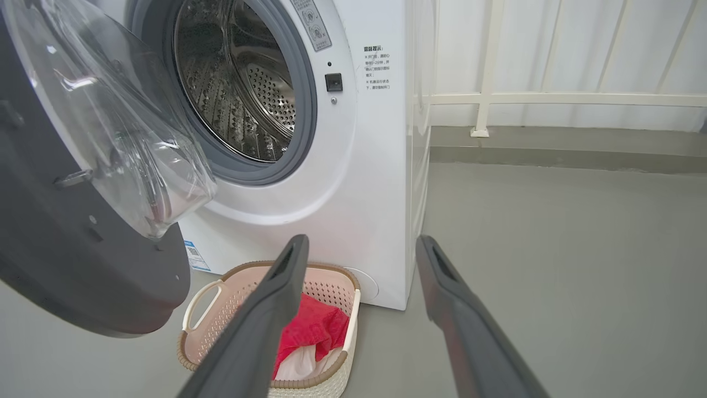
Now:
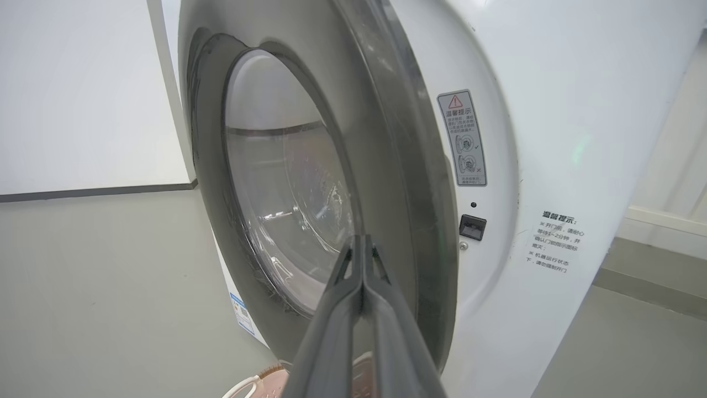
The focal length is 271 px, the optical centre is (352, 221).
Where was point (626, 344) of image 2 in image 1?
[478, 199]
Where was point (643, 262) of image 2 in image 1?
[488, 142]
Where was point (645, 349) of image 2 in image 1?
[491, 199]
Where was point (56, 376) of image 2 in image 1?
out of view
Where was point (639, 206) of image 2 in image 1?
[479, 100]
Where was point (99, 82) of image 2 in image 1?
out of view
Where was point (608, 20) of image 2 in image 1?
out of view
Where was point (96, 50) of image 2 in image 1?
out of view
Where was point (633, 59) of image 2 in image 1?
out of view
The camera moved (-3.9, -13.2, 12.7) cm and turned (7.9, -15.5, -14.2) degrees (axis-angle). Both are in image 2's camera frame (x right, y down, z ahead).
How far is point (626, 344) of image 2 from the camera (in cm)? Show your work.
In image 1: (478, 199)
Lens distortion: too large to triangulate
Depth ≈ 64.9 cm
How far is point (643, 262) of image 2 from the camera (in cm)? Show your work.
In image 1: (488, 142)
Lens distortion: too large to triangulate
Depth ≈ 81.9 cm
